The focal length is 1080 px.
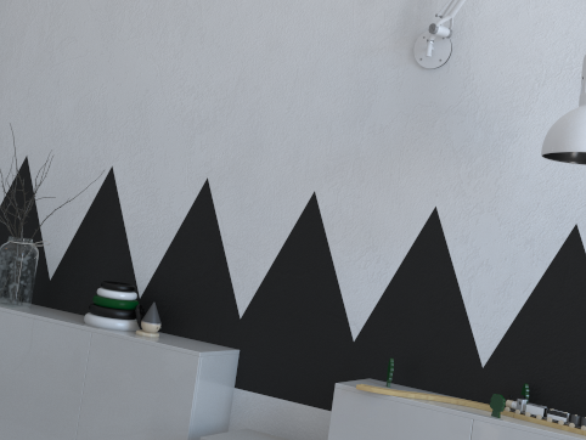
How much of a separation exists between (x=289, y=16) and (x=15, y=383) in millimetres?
1180

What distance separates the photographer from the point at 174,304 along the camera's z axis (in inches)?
110

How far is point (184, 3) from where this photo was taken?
9.35ft

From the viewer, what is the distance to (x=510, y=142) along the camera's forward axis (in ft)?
7.85

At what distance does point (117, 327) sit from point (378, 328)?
670 mm

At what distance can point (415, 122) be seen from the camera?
250 cm

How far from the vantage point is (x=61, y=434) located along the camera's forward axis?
8.92 ft

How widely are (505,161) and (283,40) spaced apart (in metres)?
0.66

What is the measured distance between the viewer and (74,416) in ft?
8.87

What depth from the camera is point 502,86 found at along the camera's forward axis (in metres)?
2.41

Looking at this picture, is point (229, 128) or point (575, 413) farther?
point (229, 128)

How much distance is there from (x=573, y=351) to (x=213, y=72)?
1.14m

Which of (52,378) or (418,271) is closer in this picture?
(418,271)

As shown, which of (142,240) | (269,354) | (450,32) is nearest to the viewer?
(450,32)

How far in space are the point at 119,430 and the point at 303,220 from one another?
67cm

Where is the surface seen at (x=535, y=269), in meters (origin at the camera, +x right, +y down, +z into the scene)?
(0.52, 0.10, 2.35)

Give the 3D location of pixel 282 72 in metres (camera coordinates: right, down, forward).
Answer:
(-0.03, -0.37, 2.69)

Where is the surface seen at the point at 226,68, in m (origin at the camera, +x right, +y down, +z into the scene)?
(-0.17, -0.39, 2.77)

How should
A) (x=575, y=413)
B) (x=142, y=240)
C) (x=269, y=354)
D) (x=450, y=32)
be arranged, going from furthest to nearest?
1. (x=142, y=240)
2. (x=269, y=354)
3. (x=450, y=32)
4. (x=575, y=413)

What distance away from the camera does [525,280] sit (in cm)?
236

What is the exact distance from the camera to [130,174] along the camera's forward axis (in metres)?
2.89

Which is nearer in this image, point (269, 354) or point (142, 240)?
point (269, 354)

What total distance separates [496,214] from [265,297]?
0.62m
